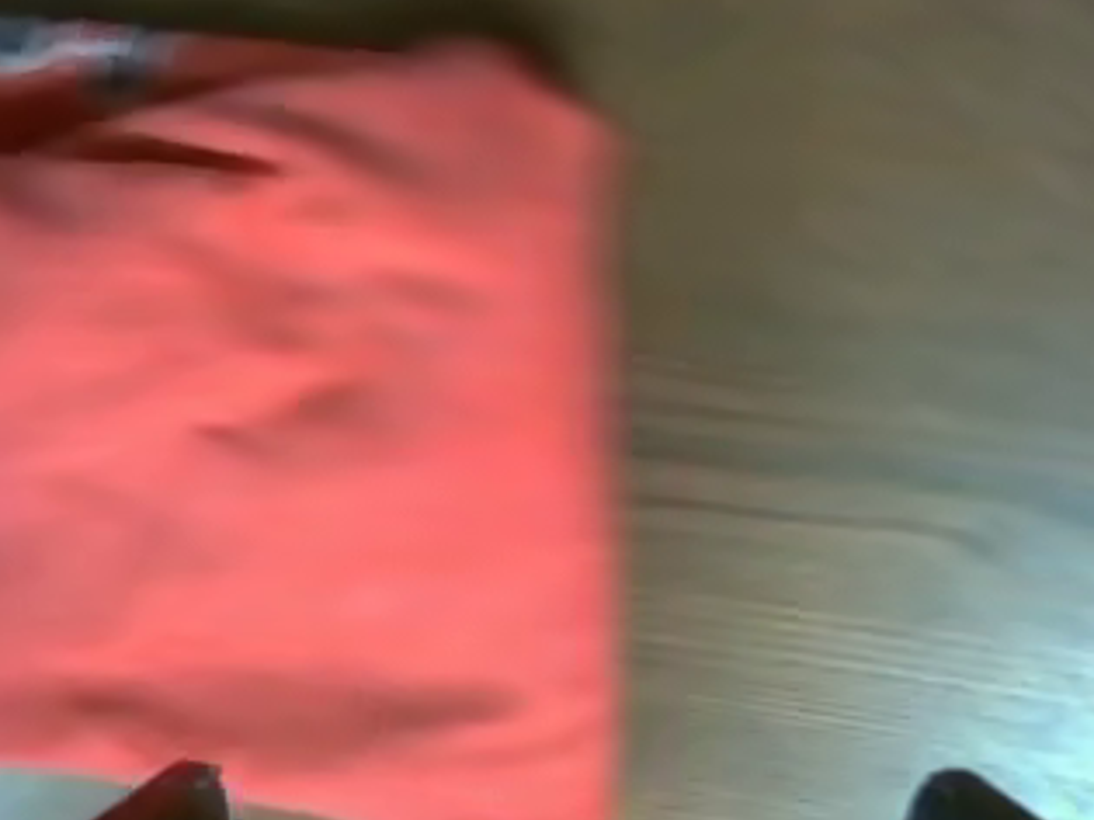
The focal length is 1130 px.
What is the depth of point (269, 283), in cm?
20.6
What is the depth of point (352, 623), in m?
0.227
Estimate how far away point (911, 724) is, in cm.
22.2
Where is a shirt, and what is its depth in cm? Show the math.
Location: (22, 484)
Edge pixels: (18, 764), (64, 29)
Apparent size = √((64 - 18)² + (764 - 29)²) = 736 px
Real size ≈ 15.7 cm
Depth = focal length × real size / apparent size = 1130 × 15.7 / 736 = 24.1 cm
